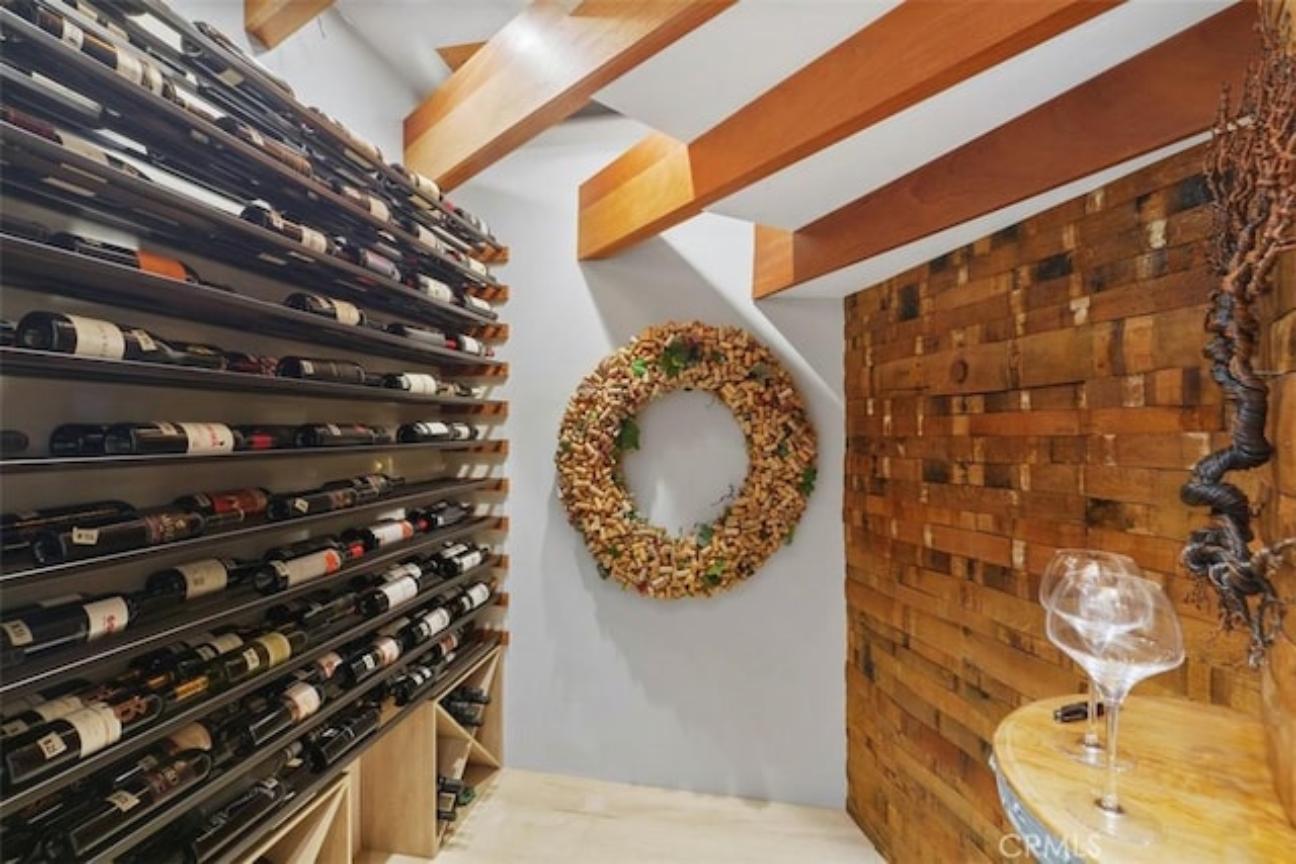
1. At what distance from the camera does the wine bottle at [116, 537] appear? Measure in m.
That's 0.81m.
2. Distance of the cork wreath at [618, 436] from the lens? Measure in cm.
177cm, roughly.
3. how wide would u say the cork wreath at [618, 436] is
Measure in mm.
Looks like 726mm.
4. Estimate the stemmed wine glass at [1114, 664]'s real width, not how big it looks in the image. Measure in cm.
Roughly 12cm.
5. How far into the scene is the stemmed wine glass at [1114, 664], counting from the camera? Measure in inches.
Approximately 25in.
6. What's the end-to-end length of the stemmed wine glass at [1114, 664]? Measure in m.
About 0.26m, I think.
